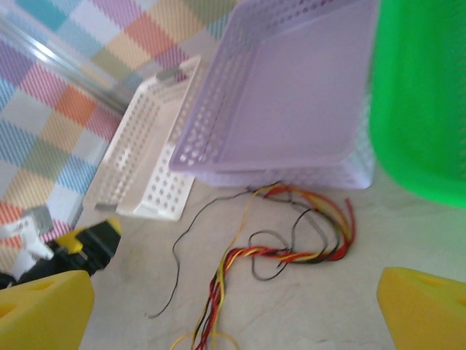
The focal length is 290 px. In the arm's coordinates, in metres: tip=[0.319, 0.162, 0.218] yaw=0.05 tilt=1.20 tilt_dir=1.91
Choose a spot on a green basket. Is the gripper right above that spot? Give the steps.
Green basket: at (418, 117)
Going straight down, the gripper lands at: (391, 345)
Offset right in the picture: about 0.085 m
Offset up in the picture: about 0.159 m
Picture right, in the arm's axes = (cos(yaw), sin(yaw)) = (cos(0.05), sin(0.05)) = (0.999, 0.050)
Picture up, in the arm's axes = (-sin(yaw), cos(yaw)) = (-0.050, 0.999)
Move = offset right * picture right + offset up * picture up = 0.085 * (0.999, 0.050) + 0.159 * (-0.050, 0.999) = (0.077, 0.163) m
New position = tip + move = (0.319, 0.162) + (0.077, 0.163) = (0.396, 0.325) m
Distance to move = sqrt(0.077^2 + 0.163^2) = 0.180 m
Lined up (within 0.02 m)? 0.180 >= 0.02, so no
